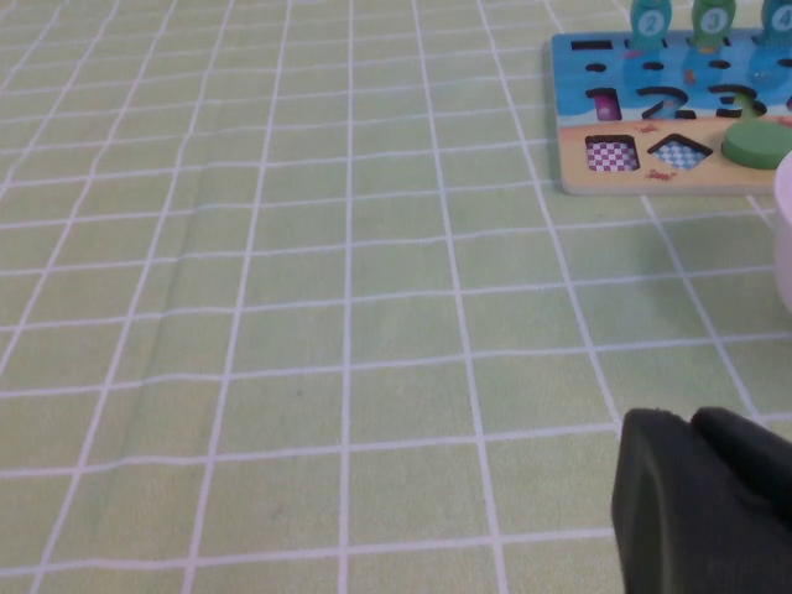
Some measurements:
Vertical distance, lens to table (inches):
8.6
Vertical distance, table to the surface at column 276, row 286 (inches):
0.0
